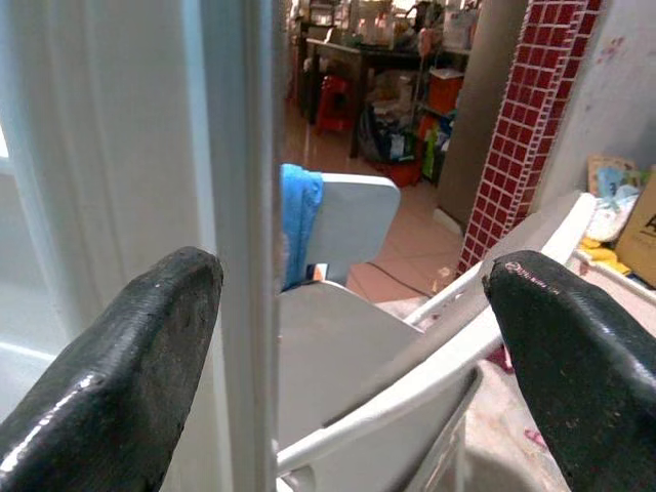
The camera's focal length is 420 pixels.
i need the depth for point column 238, row 309
Answer in mm. Just the number.

270

Point column 384, row 457 to point column 328, row 229, how far (mm)? Just the number.

401

So which is further, point column 88, row 277 or point column 328, row 229?

point column 328, row 229

Estimate the distance between the camera and point column 193, row 347. Answer in mm. Just the number.

82

Quick one: point column 569, row 343 nearer the lens than point column 384, row 457? Answer yes or no.

Yes

Depth of point column 130, row 349 from the viewer (mm)? Just the number.

61

What distance is there between point column 569, row 343 and point column 238, row 309 (mm)? Just the number.

224

Find the real distance, not the image one, between point column 193, row 347 and point column 130, row 349. Answer in mm. Just the number.

22

